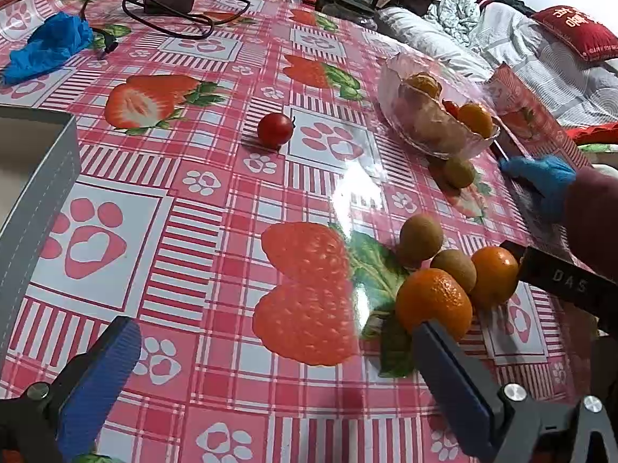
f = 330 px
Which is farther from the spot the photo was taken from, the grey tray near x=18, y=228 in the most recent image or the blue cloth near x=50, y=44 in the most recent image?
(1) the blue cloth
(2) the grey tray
1
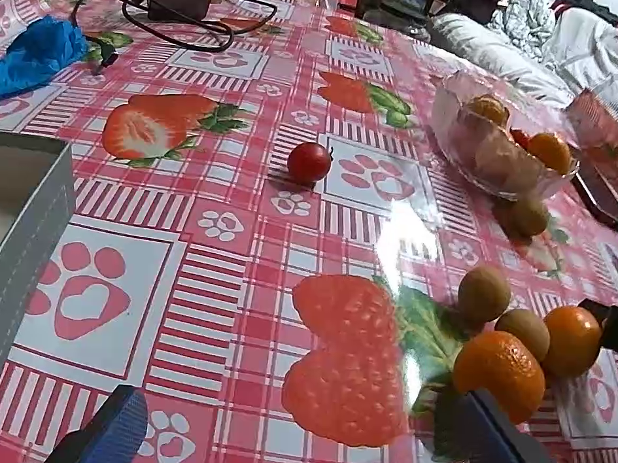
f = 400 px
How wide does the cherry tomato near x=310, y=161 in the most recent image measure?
2.2 cm
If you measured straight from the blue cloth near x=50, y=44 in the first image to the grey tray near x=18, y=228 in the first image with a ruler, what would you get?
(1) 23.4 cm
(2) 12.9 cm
1
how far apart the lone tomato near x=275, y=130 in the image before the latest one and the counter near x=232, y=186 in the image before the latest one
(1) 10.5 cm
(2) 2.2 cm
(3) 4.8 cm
3
